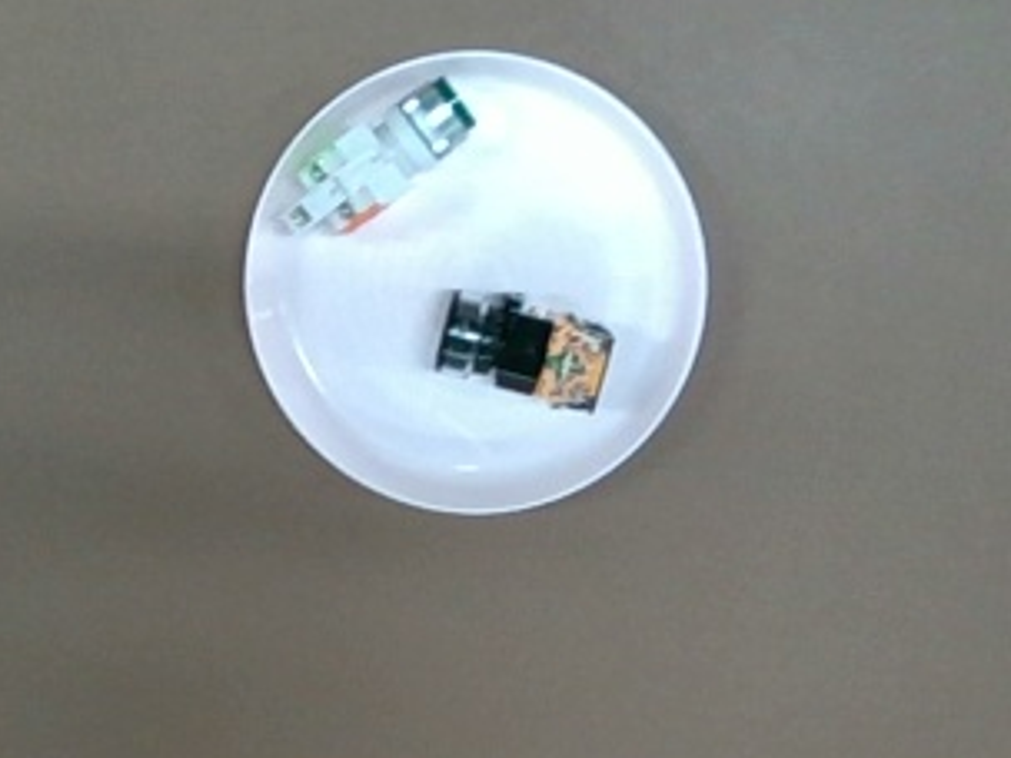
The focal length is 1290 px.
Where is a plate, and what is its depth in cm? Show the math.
Pixel: (560, 207)
Opposite edges: (312, 119), (637, 444)
Size in pixels = √((637 - 312)² + (444 - 119)²) = 460 px
Actual size ≈ 18.3 cm
Distance from the camera = focal length × actual size / size in pixels = 1290 × 18.3 / 460 = 51.3 cm
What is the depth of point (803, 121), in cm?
50.7
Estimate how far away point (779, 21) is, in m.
0.50
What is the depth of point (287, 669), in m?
0.57
